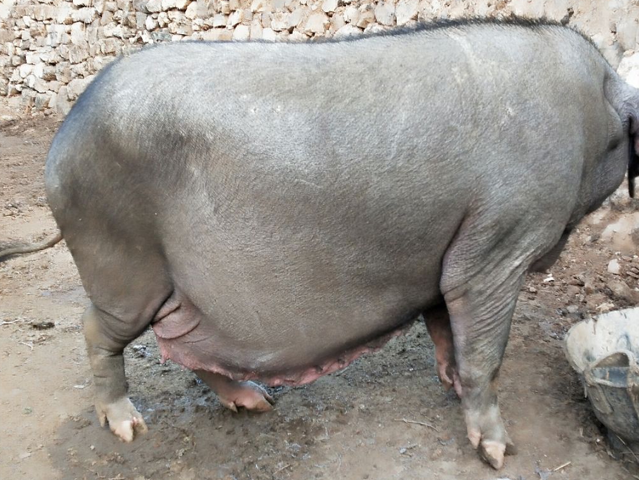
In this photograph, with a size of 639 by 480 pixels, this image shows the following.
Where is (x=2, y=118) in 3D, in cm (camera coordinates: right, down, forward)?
(-535, -205, 1178)

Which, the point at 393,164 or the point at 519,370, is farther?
the point at 519,370

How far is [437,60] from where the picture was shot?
2.76 meters

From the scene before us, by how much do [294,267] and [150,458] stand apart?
1.29 m

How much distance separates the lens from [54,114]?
450 inches

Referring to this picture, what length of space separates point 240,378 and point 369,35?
64.0 inches

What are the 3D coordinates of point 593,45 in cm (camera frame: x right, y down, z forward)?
(128, -90, 313)

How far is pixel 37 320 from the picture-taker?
4.70m

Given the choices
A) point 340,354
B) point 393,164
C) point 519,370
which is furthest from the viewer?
point 519,370

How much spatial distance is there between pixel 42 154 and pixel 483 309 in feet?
26.9

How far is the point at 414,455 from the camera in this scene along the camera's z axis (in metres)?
3.18

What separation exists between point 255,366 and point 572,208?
1.57 m

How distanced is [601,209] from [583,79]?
2.22 m

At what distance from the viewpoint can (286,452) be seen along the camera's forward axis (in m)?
3.28

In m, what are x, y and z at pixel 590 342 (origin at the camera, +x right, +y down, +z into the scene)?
(1.39, 0.52, 3.44)

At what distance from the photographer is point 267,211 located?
8.70 feet

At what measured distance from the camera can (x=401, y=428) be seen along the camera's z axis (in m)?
3.38

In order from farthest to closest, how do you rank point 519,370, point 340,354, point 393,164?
point 519,370 > point 340,354 > point 393,164

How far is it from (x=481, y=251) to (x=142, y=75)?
1.54 meters

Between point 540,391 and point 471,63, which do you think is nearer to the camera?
point 471,63

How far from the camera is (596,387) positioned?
9.71ft

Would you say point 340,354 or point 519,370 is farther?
point 519,370

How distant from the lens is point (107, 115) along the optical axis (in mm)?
2706
